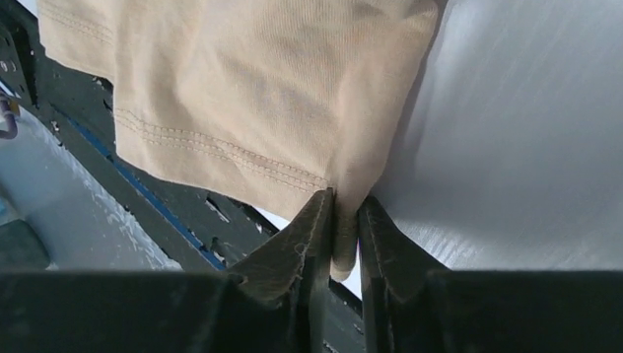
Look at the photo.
Which one is deeper in the image, the tan shirt at (x=258, y=35) or point (x=43, y=101)? point (x=43, y=101)
What's the distance to point (x=414, y=169) from the camera position? Measure in cm. Just the number. 12.9
How far does point (x=543, y=56) lie from the point of view of this shot? Measure in cm. Just the number. 8.8
Does point (x=466, y=324) lie beyond 5 centimetres of the camera? Yes or no? no
Please report the distance between the lens and point (x=98, y=237). Measure in cm. Just the number. 42.1
